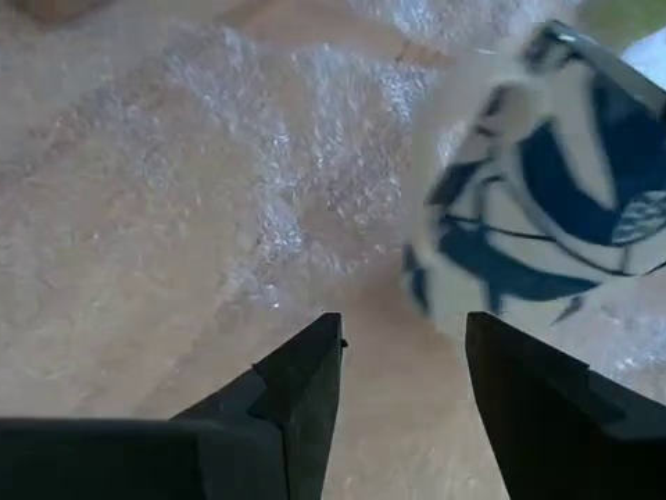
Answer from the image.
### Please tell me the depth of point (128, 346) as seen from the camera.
Approx. 175 millimeters

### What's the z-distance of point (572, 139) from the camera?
Approx. 133 millimeters

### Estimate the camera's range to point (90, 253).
Approx. 184 millimeters

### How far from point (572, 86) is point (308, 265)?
Approx. 132 millimeters

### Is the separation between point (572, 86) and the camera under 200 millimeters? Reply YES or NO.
YES

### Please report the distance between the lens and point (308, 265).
Approx. 216 millimeters

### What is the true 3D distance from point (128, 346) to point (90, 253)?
Approx. 41 millimeters

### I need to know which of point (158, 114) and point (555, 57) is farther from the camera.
Point (158, 114)

